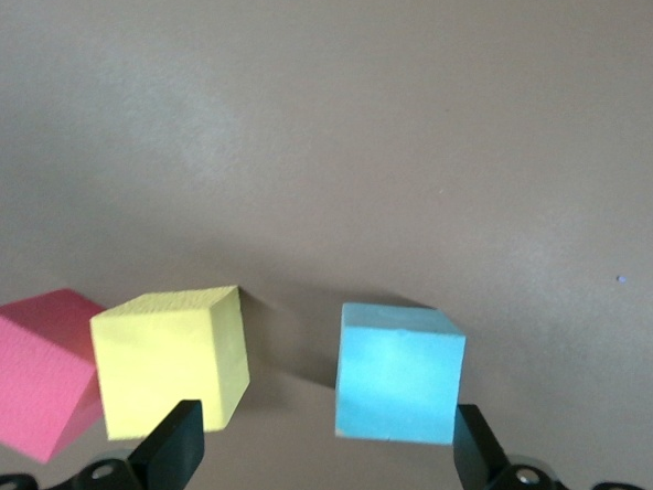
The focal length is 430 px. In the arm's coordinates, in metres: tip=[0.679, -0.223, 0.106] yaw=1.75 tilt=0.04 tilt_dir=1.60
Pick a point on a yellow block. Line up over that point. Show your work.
Yellow block: pixel (171, 365)
Spot straight below the gripper: (334, 345)
Offset right in the image ~ -0.080 m
Offset up in the image ~ 0.009 m (measured parallel to the ground, though from here the point appears below the landing spot)
Image right, in the arm's axes = (cos(yaw), sin(yaw)) = (cos(1.75), sin(1.75)) = (-0.178, 0.984)
Image up, in the arm's axes = (-sin(yaw), cos(yaw)) = (-0.984, -0.178)
Move = offset right * image right + offset up * image up = -0.080 * (-0.178, 0.984) + 0.009 * (-0.984, -0.178) = (0.005, -0.080) m
Target = tip + move = (0.679, -0.223) + (0.005, -0.080) = (0.684, -0.303) m
Length of the move = sqrt(0.005**2 + (-0.080)**2) = 0.080 m
Lined up before moving (within 0.02 m)? 0.080 >= 0.02, so no
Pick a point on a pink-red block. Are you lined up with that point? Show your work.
Pink-red block: pixel (39, 369)
Spot straight below the gripper: (334, 345)
Offset right in the image ~ -0.146 m
Offset up in the image ~ 0.008 m (measured parallel to the ground, though from here the point appears below the landing spot)
Image right, in the arm's axes = (cos(yaw), sin(yaw)) = (cos(1.75), sin(1.75)) = (-0.178, 0.984)
Image up, in the arm's axes = (-sin(yaw), cos(yaw)) = (-0.984, -0.178)
Move = offset right * image right + offset up * image up = -0.146 * (-0.178, 0.984) + 0.008 * (-0.984, -0.178) = (0.018, -0.145) m
Target = tip + move = (0.679, -0.223) + (0.018, -0.145) = (0.697, -0.368) m
Length of the move = sqrt(0.018**2 + (-0.145)**2) = 0.146 m
Lined up (within 0.02 m)? 0.146 >= 0.02, so no
